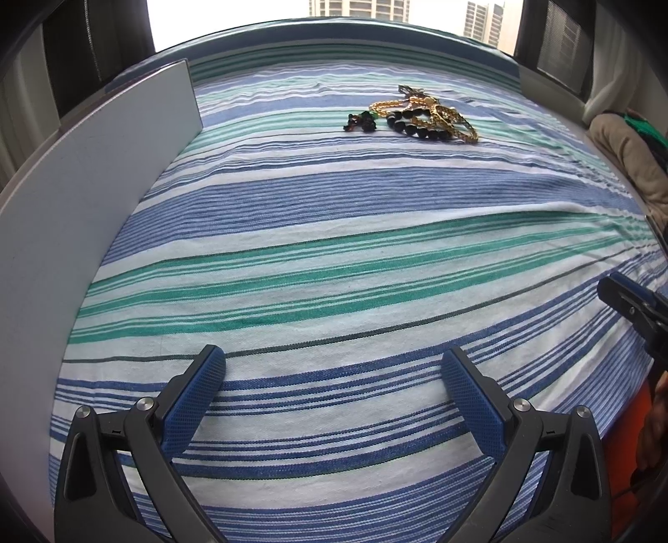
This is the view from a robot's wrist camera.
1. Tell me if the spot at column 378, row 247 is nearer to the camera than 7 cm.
nope
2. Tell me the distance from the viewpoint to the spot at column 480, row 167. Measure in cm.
20.2 cm
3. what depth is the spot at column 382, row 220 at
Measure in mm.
159 mm
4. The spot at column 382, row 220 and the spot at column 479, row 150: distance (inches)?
7.0 in
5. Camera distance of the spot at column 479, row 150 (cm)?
22.3 cm
